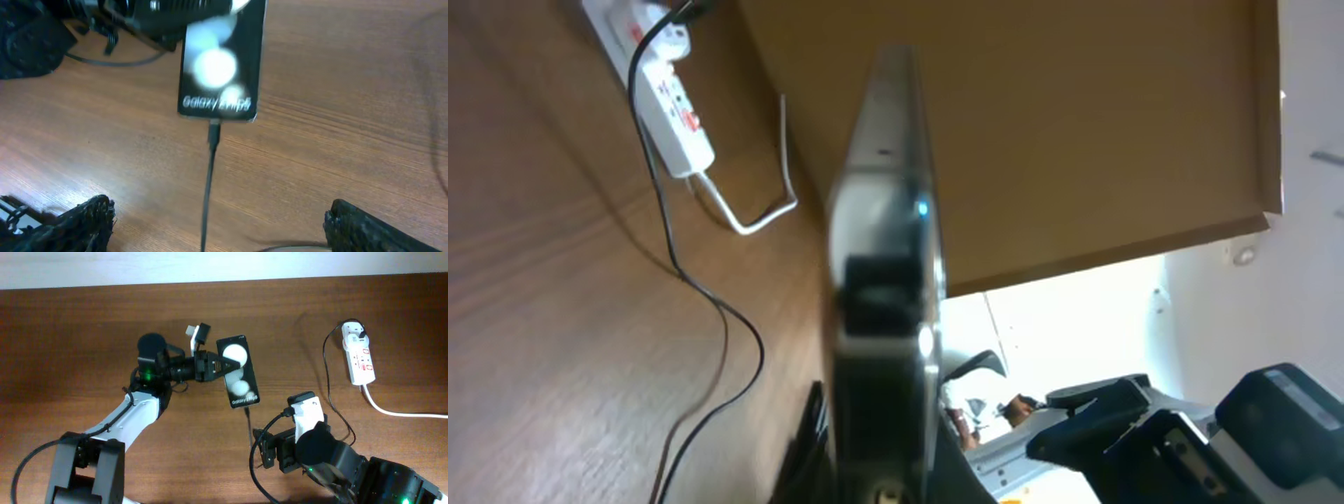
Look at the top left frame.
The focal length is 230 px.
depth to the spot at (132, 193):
41.3 cm
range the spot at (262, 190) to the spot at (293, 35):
32.2 cm
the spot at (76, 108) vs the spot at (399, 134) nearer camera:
the spot at (399, 134)
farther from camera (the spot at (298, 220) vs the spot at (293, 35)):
the spot at (293, 35)
